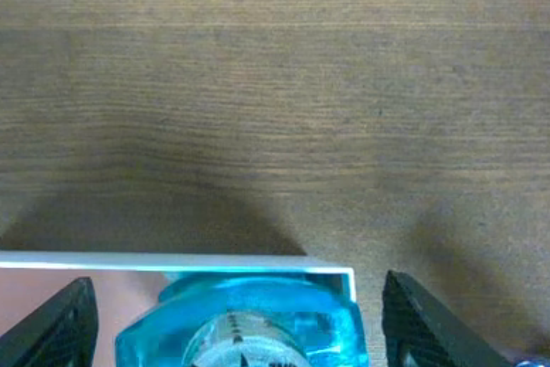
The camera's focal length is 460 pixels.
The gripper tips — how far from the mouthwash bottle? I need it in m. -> 0.017 m away.
